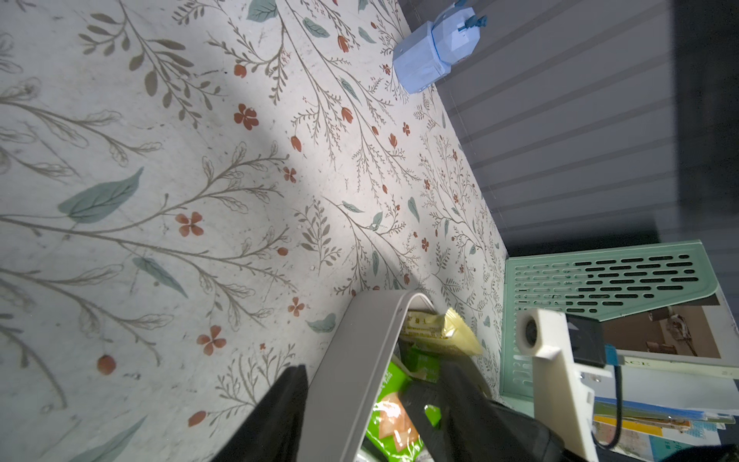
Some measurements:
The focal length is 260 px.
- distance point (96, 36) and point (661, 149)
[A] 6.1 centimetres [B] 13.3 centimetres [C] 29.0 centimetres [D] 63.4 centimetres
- [D] 63.4 centimetres
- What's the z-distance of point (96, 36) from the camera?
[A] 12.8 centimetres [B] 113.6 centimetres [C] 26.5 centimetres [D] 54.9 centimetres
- [A] 12.8 centimetres
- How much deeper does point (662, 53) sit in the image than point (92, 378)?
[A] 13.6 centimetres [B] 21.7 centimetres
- [B] 21.7 centimetres
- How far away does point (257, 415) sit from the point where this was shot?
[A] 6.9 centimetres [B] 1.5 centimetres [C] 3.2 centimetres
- [A] 6.9 centimetres
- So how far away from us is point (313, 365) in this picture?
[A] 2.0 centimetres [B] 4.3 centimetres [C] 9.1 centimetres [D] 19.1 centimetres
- [D] 19.1 centimetres
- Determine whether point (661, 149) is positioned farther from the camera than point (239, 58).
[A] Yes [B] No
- [A] Yes
